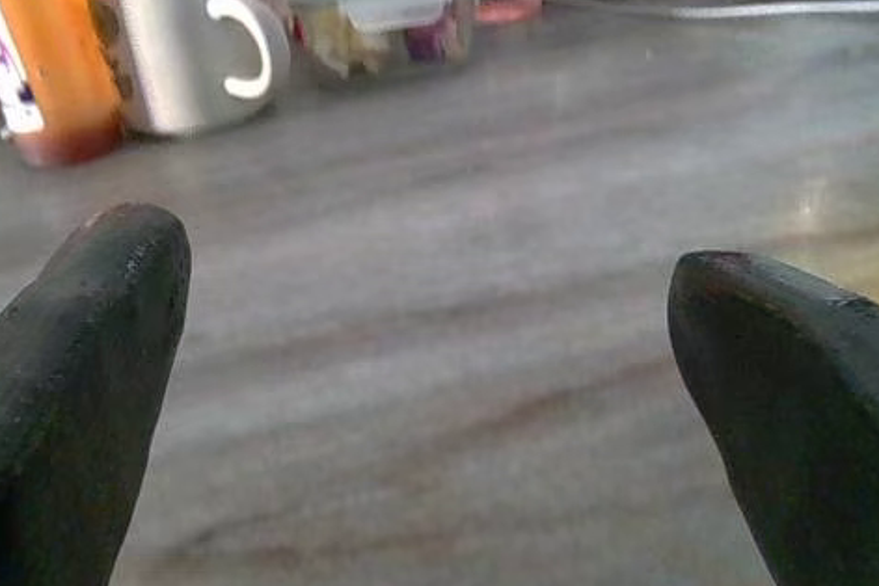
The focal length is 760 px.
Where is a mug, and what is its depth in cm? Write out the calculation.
Location: (198, 54)
Edges: (107, 57), (273, 12)
Span in pixels = √((273 − 107)² + (57 − 12)²) = 172 px
Actual span ≈ 8.4 cm
Depth = focal length × actual span / span in pixels = 760 × 8.4 / 172 = 37.1 cm
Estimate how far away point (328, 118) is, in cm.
38.7
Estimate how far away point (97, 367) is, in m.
0.070
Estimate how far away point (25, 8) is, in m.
0.335
